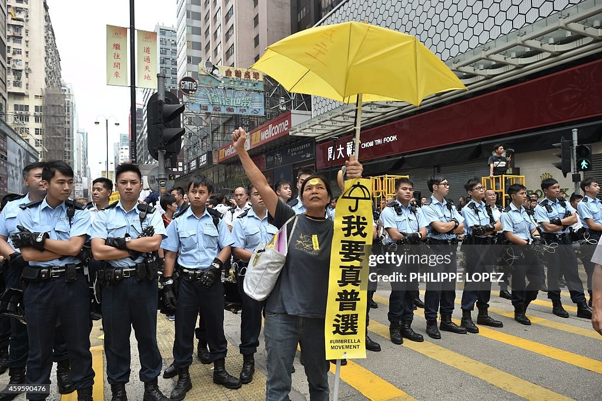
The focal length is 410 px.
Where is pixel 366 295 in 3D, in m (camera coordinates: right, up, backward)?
(0.49, -0.71, -3.05)

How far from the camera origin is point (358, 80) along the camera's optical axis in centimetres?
290

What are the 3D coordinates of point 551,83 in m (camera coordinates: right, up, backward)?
(7.22, 3.37, -11.85)

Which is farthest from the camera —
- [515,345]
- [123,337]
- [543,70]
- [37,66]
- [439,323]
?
[37,66]

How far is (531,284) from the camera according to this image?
20.4ft

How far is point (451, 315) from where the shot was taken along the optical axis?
5.93 metres

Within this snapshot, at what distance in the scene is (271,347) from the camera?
9.46ft

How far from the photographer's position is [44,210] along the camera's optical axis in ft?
11.9

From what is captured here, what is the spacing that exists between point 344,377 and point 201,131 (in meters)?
47.0

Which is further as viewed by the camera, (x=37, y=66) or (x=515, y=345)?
(x=37, y=66)

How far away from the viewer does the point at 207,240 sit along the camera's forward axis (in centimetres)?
423

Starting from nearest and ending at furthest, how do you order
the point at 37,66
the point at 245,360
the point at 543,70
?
the point at 245,360
the point at 543,70
the point at 37,66

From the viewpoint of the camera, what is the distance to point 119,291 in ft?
12.0

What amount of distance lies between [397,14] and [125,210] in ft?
54.8

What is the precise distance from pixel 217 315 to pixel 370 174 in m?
16.7

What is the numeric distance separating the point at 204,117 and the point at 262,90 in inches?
741

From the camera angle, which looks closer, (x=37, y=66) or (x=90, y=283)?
(x=90, y=283)

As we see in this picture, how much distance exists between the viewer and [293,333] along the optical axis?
114 inches

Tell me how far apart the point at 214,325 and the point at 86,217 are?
1.58 m

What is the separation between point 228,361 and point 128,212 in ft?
6.95

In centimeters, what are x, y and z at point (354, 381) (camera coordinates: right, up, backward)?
(55, -184, -419)

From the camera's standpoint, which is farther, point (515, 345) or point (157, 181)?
point (157, 181)

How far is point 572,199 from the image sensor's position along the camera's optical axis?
28.7ft
